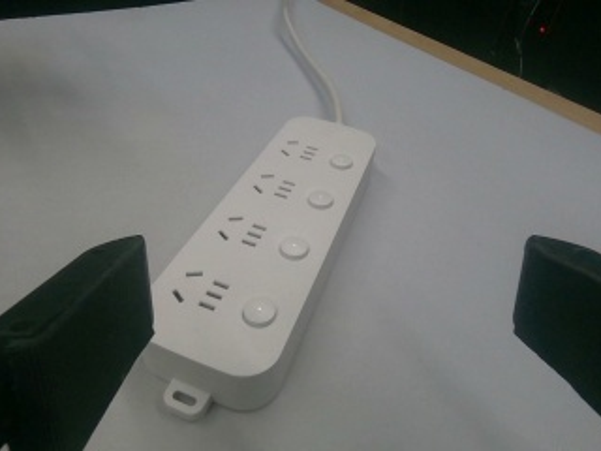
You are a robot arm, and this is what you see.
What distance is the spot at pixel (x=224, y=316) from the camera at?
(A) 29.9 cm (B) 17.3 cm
(B) 17.3 cm
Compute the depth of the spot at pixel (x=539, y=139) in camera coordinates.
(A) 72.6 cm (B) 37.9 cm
(B) 37.9 cm
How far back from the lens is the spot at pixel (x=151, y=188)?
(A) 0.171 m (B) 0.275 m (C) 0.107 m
(B) 0.275 m
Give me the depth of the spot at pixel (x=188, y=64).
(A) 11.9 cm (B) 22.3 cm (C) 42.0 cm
(C) 42.0 cm
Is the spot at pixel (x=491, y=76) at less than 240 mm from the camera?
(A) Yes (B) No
(B) No
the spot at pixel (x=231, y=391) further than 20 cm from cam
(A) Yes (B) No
(B) No
